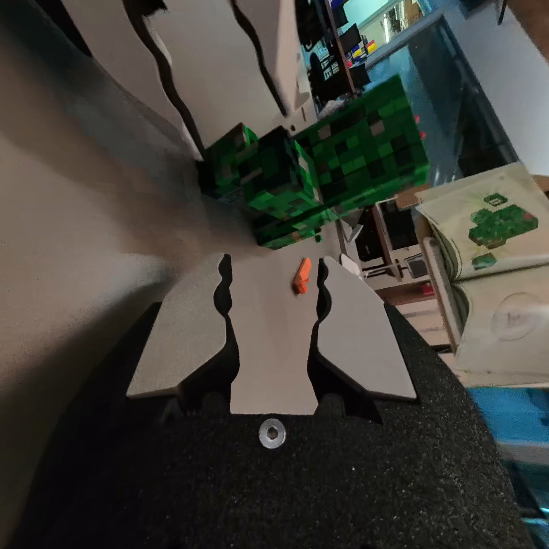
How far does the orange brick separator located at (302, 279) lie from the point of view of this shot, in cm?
27.0 cm.
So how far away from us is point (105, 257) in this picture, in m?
0.110 m.
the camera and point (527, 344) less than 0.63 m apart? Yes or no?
Yes.
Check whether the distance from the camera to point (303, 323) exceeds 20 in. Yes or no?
No.
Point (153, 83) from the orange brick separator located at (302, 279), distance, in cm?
21.0 cm.
